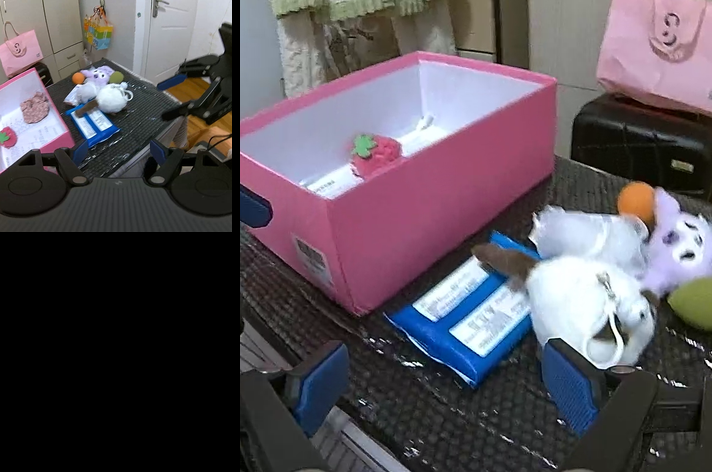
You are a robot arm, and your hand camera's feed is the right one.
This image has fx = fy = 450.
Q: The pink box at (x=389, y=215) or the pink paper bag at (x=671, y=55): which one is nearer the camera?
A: pink box
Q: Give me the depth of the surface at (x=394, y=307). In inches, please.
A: 13.7
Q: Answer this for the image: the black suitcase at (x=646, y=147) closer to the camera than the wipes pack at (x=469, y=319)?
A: no
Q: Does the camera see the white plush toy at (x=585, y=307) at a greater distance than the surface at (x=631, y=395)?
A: yes
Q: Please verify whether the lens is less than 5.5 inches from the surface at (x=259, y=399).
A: yes
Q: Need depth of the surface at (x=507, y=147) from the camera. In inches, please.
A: 16.1
